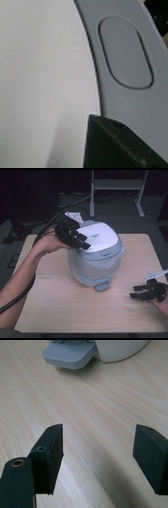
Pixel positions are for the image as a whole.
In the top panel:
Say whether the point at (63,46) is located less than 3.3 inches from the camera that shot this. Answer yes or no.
No

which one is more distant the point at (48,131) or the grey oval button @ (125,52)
The grey oval button @ (125,52)

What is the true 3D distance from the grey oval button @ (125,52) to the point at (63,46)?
1.1 inches

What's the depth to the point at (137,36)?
6.7 inches

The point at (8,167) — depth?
4.7 inches

